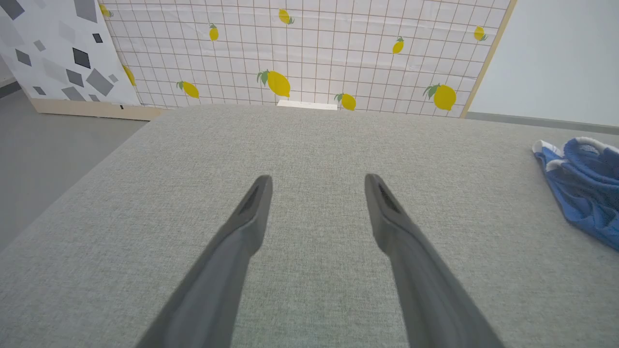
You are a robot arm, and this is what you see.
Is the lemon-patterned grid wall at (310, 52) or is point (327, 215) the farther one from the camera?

It's the lemon-patterned grid wall at (310, 52).

